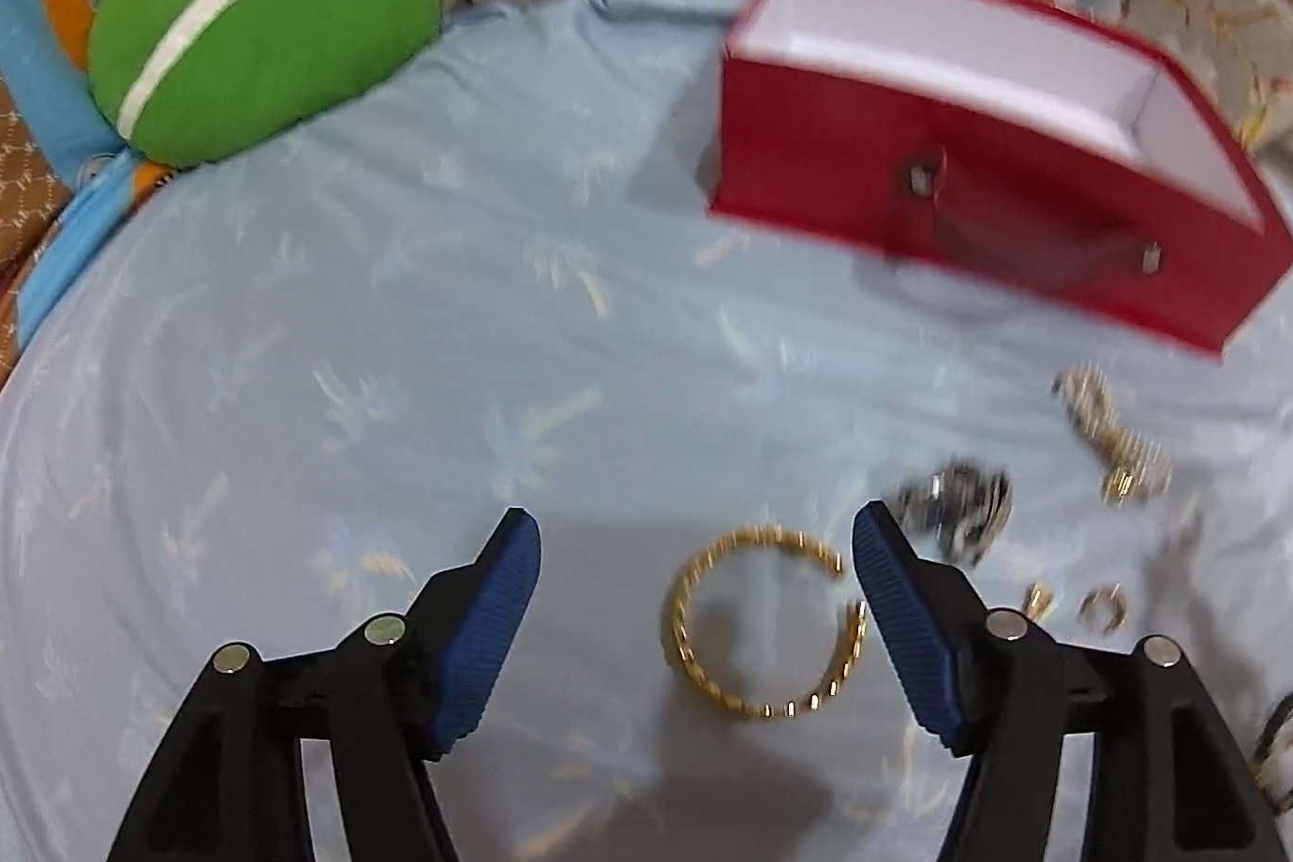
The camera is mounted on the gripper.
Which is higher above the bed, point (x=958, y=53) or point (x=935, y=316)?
Point (x=958, y=53) is higher.
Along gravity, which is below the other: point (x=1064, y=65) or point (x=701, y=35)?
It's point (x=701, y=35).
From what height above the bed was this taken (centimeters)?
It's 16.9 centimeters up.
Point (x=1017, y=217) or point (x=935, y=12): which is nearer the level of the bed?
Point (x=1017, y=217) is lower.
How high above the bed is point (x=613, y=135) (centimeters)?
It's 0.0 centimeters up.
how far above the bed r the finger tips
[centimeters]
I'd estimate 4.7 centimeters.
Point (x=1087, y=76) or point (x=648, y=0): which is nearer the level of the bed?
It's point (x=648, y=0).
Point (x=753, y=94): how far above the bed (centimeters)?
Its height is 6.8 centimeters.
